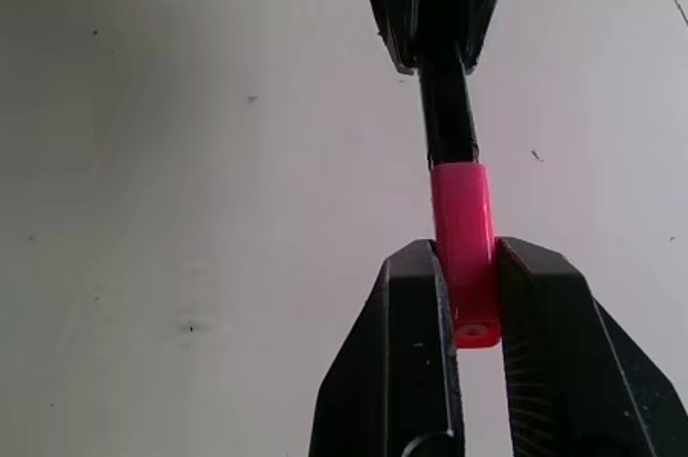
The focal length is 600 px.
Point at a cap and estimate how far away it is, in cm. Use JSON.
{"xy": [461, 235], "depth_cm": 9.7}
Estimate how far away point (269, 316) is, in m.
0.18
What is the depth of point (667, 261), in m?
0.23
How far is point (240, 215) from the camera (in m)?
0.20
